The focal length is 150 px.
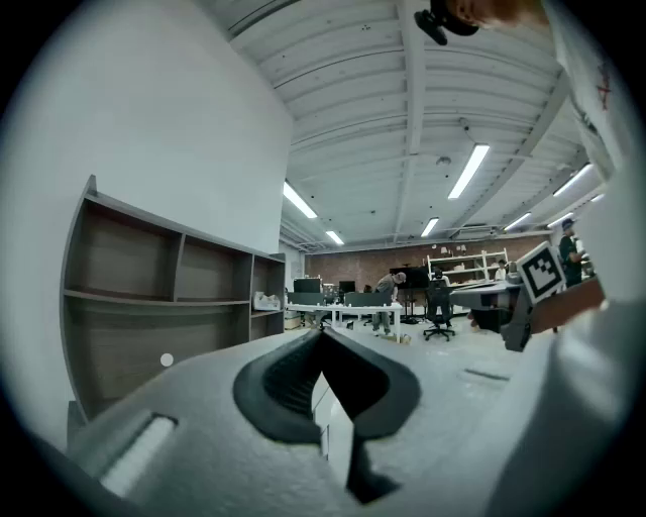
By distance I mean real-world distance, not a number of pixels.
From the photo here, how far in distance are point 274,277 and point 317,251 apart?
175.69 inches

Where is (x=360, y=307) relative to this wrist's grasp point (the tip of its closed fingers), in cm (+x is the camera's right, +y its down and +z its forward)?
(63.0, 81.5, 237.0)

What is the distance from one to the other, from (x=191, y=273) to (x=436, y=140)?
2689 mm

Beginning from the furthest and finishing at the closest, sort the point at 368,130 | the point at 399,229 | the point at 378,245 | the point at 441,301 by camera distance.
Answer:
the point at 378,245 → the point at 399,229 → the point at 441,301 → the point at 368,130

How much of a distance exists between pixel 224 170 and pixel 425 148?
235.6 cm

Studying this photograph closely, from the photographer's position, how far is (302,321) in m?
3.498

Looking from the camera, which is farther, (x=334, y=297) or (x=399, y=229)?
(x=399, y=229)

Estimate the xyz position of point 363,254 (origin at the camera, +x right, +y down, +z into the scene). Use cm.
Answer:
(136.7, -5.2, 504.0)

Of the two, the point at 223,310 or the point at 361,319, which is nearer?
the point at 223,310

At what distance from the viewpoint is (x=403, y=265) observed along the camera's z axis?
4.585 meters

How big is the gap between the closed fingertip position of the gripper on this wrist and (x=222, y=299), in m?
0.623

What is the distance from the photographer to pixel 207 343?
1.608ft

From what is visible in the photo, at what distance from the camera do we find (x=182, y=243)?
35.8 cm

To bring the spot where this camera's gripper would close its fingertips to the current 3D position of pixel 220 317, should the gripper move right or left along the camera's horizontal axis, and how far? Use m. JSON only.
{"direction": "left", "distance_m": 0.460}

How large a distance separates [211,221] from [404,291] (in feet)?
17.101

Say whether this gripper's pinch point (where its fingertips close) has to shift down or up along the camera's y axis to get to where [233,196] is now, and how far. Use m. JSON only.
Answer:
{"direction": "up", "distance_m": 0.363}

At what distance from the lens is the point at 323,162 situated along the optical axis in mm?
2003

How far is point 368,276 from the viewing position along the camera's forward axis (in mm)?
4841

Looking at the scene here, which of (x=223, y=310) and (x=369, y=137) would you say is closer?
(x=223, y=310)

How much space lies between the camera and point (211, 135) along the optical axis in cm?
52.2

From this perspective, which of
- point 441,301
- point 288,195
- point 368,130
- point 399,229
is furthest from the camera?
point 399,229

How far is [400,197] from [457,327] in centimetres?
327.8

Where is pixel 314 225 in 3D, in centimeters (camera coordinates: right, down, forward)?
(-24.8, -85.9, 418.1)

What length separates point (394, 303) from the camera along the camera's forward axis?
2.578 meters

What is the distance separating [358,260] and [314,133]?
13.375 ft

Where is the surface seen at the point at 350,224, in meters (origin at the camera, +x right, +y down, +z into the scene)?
(0.764, -0.889, 4.160)

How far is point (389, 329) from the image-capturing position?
286.4 cm
